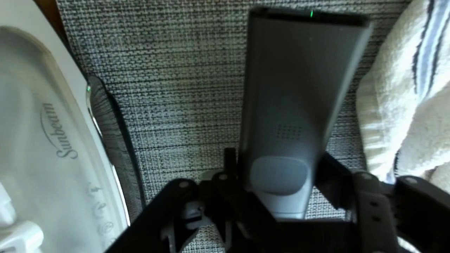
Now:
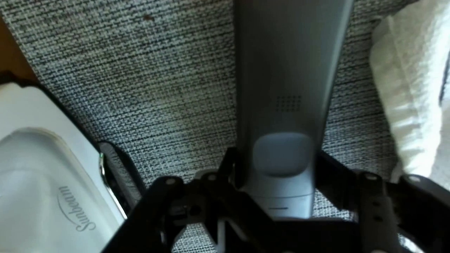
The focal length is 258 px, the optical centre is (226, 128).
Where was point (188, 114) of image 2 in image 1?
[186, 63]
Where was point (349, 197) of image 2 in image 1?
on the gripper
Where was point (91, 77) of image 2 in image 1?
[96, 5]
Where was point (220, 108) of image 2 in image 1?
[219, 62]
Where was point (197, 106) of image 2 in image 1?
[197, 57]
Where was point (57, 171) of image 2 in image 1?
[46, 86]
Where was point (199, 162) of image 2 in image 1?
[188, 115]
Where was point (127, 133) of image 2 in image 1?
[120, 73]
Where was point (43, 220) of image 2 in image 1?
[20, 136]
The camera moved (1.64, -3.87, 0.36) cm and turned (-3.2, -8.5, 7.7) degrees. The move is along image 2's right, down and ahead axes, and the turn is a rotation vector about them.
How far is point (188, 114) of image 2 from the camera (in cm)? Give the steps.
In image 1: (186, 63)
Lens distortion: small
Corrected for the turn = (186, 63) rotated by (3.2, 8.5, -7.7) degrees = (215, 52)
Disparity in y = 52 - 114 = -62 px
Pixels from centre = 52 - 128 = -76 px
Depth = (focal length * move down - pixels from centre * move ahead) / disparity = (258 * (-3.87) - (-76) * 0.36) / (-62) = (-998.46 - (-27.36)) / (-62) = -971.1 / (-62) = 15.7 cm
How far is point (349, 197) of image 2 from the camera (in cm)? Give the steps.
In image 1: it moves with the camera, so can't triangulate
Estimated depth: about 9.9 cm
